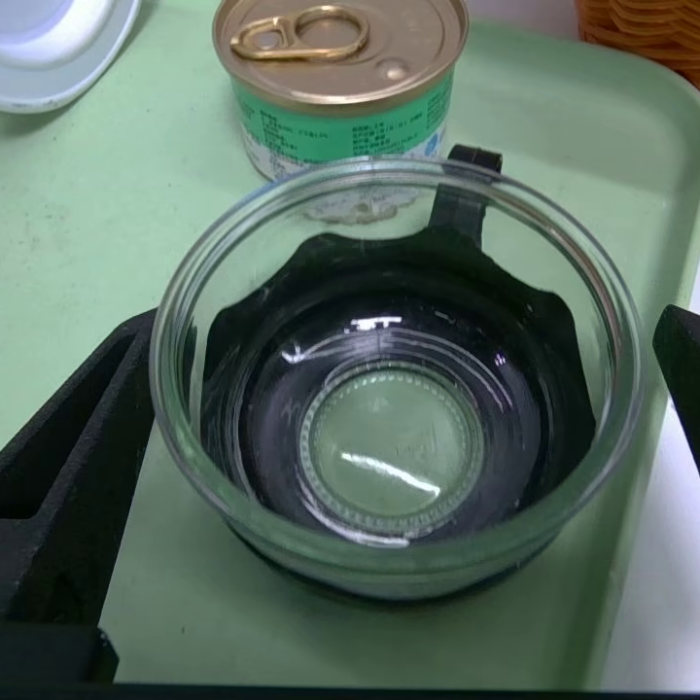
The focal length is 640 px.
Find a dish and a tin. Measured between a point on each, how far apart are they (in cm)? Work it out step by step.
Dish: at (396, 389), depth ≈ 14.0 cm
Tin: at (341, 82), depth ≈ 15.4 cm
Gap in the image plane ≈ 7.5 cm
Depth gap = 15.4 - 14.0 = 1.4 cm
Straight-line distance = sqrt(gap in the image plane^2 + depth gap^2) = sqrt(7.5^2 + 1.4^2) = 7.6 cm
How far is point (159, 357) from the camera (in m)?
0.105
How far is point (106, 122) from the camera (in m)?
0.211
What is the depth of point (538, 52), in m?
0.204
